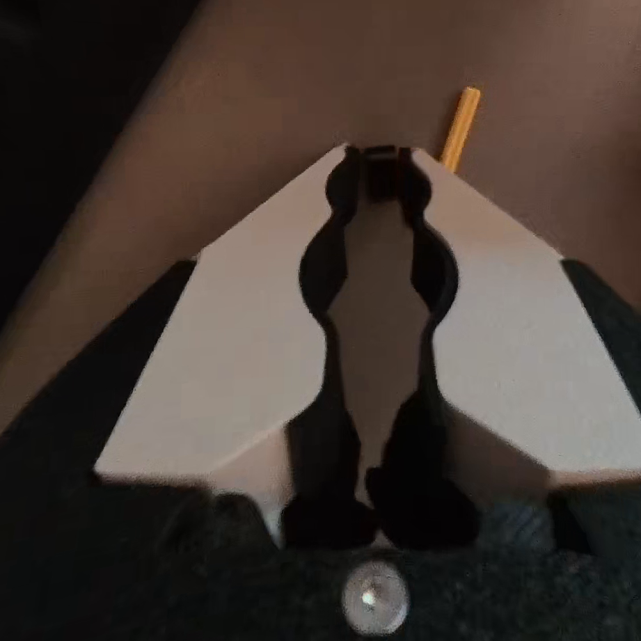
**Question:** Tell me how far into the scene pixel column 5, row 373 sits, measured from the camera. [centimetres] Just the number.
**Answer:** 17.8

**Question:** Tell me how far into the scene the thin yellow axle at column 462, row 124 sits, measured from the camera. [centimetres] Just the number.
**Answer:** 13.8

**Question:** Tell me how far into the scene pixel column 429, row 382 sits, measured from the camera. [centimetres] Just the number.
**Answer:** 7.6

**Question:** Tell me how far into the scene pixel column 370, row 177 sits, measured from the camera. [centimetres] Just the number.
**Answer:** 14.9

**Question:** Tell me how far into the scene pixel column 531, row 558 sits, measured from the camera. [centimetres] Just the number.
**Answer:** 5.6

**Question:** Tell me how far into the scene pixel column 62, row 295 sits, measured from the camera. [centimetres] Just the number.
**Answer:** 16.8

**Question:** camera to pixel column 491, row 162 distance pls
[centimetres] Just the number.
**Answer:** 14.8

